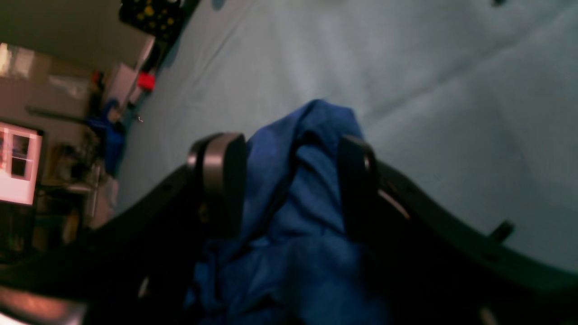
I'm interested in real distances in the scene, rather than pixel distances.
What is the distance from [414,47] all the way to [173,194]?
16.9cm

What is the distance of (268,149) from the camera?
0.724 ft

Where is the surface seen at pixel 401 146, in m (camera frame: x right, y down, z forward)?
(0.072, -0.010, 0.159)

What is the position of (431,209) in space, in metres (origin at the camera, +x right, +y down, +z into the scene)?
(0.038, 0.012, 0.066)

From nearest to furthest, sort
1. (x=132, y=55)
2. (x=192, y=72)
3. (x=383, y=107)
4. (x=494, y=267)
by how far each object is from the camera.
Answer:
(x=494, y=267), (x=383, y=107), (x=192, y=72), (x=132, y=55)

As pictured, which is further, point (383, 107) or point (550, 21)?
point (383, 107)

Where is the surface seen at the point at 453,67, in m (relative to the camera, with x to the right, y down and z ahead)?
(0.096, -0.056, 0.144)

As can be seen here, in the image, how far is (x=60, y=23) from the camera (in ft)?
2.119

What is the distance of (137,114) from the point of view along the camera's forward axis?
2.010 feet

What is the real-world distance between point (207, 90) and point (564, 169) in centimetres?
37.6

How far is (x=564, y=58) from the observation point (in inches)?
4.37

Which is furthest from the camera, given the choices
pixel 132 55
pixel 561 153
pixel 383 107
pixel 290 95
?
pixel 132 55

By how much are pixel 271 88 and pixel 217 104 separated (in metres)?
0.112

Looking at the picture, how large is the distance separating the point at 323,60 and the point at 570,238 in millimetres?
189

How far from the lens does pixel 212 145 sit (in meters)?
0.085

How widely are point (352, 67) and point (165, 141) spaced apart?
0.395 m

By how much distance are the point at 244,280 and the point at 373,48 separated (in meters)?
0.226

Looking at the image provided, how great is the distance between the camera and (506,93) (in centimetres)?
12.5

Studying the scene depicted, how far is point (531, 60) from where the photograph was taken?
0.119m

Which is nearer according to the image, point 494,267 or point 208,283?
point 494,267

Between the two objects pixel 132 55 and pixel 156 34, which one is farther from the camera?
pixel 132 55

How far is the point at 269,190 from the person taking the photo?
0.705ft

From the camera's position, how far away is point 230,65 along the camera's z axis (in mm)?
333
